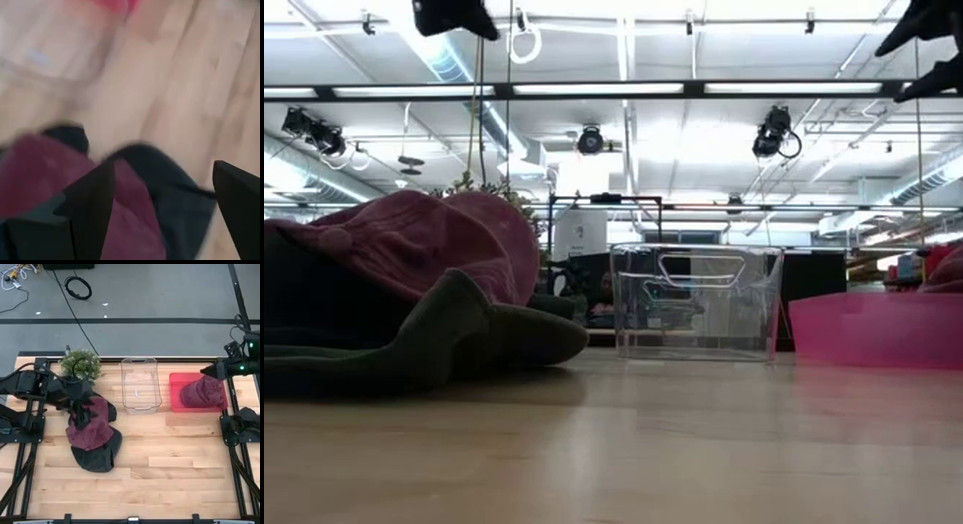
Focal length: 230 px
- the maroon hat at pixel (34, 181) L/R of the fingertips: left
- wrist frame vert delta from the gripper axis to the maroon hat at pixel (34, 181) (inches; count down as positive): 2.7
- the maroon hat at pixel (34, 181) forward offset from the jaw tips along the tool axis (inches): 4.0
